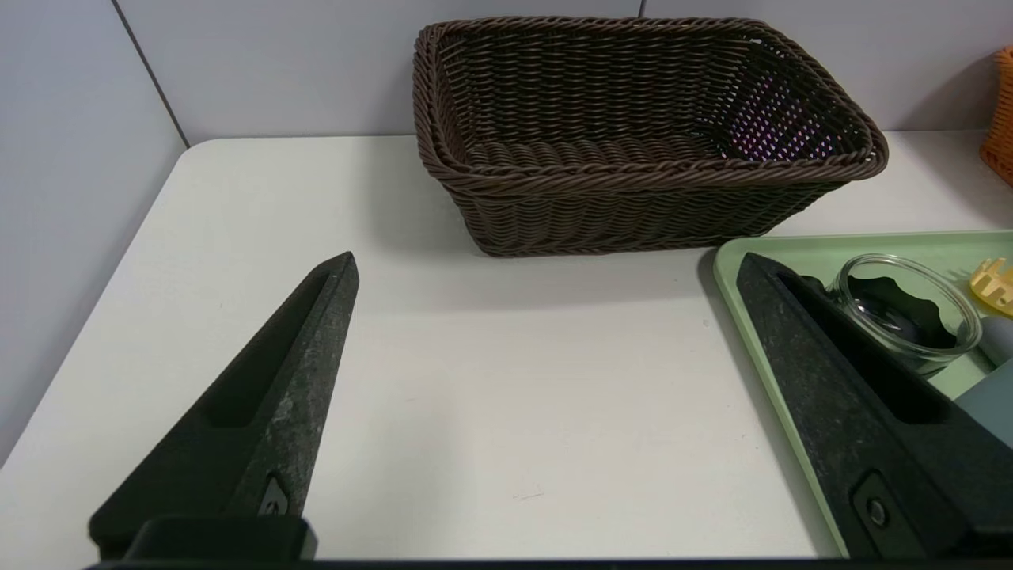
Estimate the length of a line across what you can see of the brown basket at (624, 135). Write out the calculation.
True span ≈ 29.6 cm
Opposite edges: (417, 139), (874, 125)
Span in pixels = √((874 - 417)² + (139 - 125)²) = 457 px
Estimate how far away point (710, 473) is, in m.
0.280
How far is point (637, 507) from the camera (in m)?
0.267
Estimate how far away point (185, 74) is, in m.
0.424
